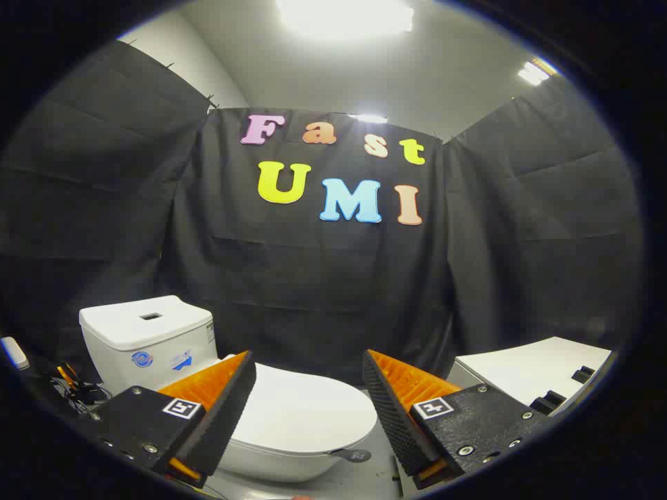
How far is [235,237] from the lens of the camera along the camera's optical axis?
3.591ft

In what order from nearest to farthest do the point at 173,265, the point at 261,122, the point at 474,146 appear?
the point at 173,265
the point at 474,146
the point at 261,122

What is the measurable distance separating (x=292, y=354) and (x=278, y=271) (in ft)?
1.613

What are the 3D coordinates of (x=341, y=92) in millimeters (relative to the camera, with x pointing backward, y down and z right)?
(-2316, -2386, 160)

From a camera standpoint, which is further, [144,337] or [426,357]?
[426,357]

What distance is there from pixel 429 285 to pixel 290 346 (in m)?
0.834

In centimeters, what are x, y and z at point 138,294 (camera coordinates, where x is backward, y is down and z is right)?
(-76.8, 23.5, -91.9)

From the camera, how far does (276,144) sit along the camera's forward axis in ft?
4.208

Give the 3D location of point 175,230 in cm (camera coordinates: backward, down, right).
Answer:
(-99.0, -12.6, -82.7)

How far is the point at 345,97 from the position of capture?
239.1cm

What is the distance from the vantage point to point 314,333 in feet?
3.493

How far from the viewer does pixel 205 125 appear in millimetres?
1181

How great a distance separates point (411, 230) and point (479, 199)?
0.461m

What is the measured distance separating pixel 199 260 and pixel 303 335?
686 millimetres

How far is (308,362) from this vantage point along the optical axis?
1027mm

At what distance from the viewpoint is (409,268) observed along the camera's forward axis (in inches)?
47.46

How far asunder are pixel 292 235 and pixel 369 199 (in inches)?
19.72

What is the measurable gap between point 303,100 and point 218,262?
2940mm

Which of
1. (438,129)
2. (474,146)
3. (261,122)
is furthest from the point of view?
(438,129)

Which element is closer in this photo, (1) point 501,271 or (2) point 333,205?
(1) point 501,271

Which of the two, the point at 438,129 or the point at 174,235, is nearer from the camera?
the point at 174,235

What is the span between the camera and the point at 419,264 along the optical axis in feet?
3.985

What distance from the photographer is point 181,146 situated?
1.039 m
